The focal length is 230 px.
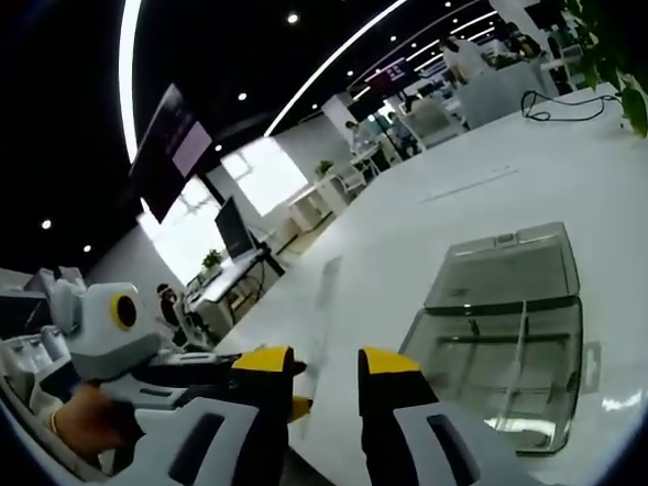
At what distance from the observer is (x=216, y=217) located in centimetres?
101.7

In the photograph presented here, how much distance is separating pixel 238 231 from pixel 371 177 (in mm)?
3055

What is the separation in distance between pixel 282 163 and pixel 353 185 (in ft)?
8.123

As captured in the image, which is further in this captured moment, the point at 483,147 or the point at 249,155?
the point at 249,155

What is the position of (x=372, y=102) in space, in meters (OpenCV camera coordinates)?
(0.769, -2.254, 3.189)

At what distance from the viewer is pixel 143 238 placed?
143.98 inches

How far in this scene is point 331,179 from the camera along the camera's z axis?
3.775 metres

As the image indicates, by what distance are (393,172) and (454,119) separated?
45.20 inches

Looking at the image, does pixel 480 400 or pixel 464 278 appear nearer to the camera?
pixel 480 400

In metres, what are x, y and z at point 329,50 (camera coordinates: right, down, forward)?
(0.093, -3.751, 3.362)

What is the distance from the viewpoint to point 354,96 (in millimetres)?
5180

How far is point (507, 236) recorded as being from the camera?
0.213 m

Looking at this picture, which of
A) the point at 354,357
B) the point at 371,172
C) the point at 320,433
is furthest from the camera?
the point at 371,172

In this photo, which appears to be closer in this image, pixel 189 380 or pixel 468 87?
pixel 189 380

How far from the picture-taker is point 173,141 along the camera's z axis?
714 millimetres

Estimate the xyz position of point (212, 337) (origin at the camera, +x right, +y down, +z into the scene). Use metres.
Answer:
(-1.497, 1.261, 2.690)

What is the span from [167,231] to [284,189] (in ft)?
9.143

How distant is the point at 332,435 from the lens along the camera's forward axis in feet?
0.600

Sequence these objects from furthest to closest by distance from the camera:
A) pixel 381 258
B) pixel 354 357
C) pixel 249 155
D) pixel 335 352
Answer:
pixel 249 155 → pixel 381 258 → pixel 335 352 → pixel 354 357

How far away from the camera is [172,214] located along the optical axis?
3992 mm

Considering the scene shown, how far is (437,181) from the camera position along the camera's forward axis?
589 mm

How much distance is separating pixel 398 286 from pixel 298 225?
4934 mm

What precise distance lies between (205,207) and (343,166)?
2.896 m
